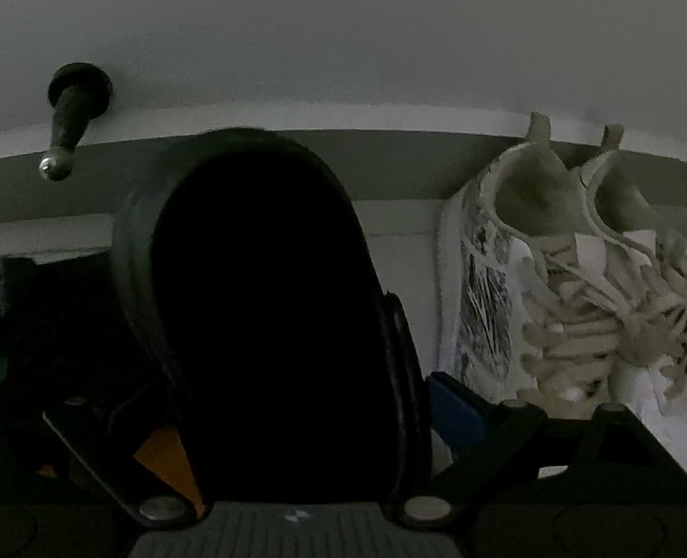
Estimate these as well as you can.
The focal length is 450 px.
Question: Find the depth of the baseboard at <423, 144>. (Unit: mm) A rough figure will do.
Answer: 311

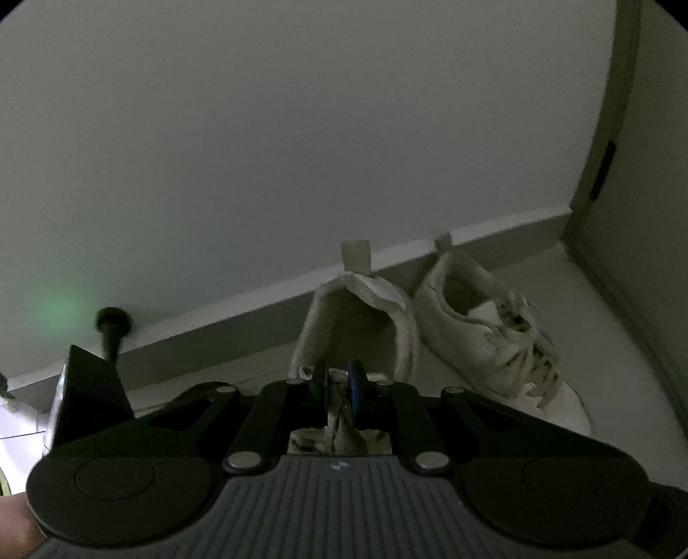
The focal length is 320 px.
Question: Find the depth of the baseboard at <241, 318>. (Unit: mm) A rough figure will do.
Answer: 307

